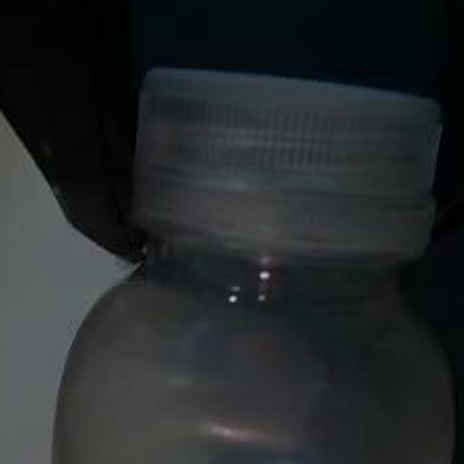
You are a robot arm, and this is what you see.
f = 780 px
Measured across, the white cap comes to 0.017 meters.
